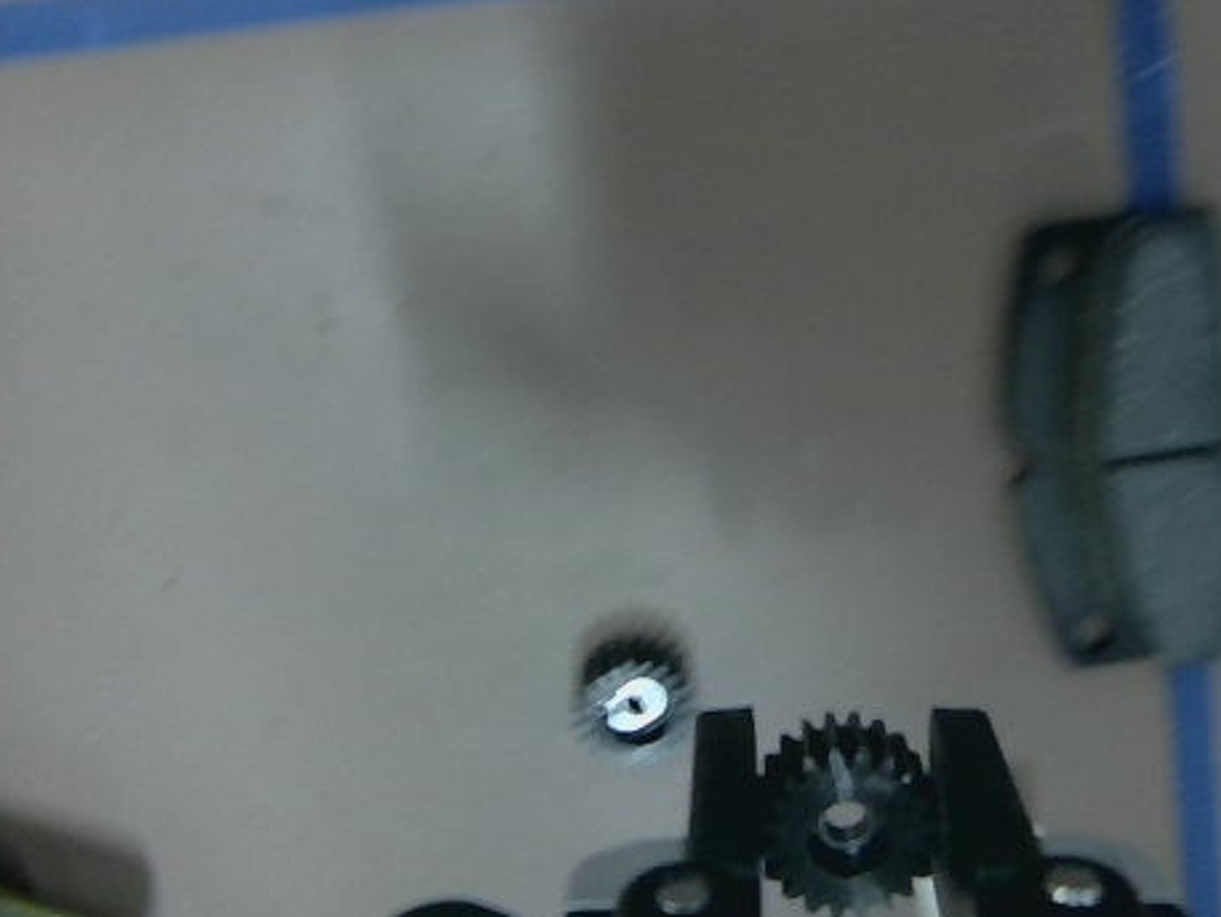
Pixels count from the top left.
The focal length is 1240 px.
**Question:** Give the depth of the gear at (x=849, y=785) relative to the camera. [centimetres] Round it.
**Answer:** 14 cm.

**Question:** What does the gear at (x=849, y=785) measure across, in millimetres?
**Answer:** 17 mm.

